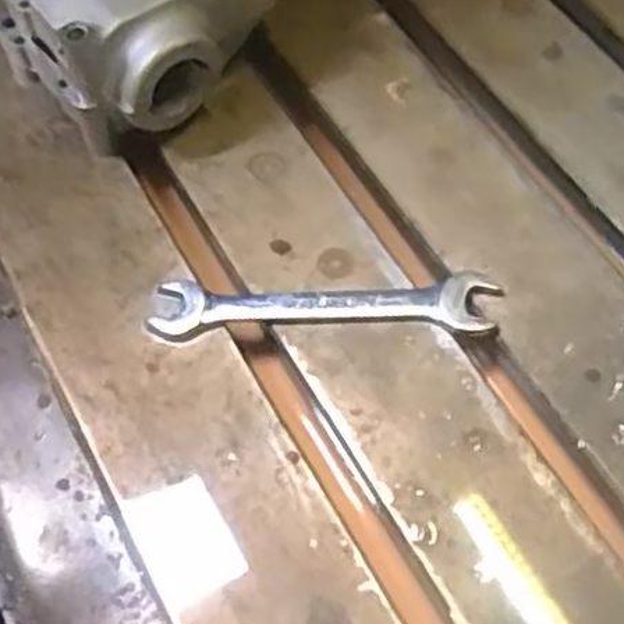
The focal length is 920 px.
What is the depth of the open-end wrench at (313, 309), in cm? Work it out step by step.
Opposite edges: (151, 307), (501, 298)
Actual size parallel to the image plane ~ 18.4 cm
Size in the image = sqrt((501 - 151)**2 + (307 - 298)**2) = 350 px
Distance from the camera = focal length * actual size / size in the image = 920 * 18.4 / 350 = 48.4 cm
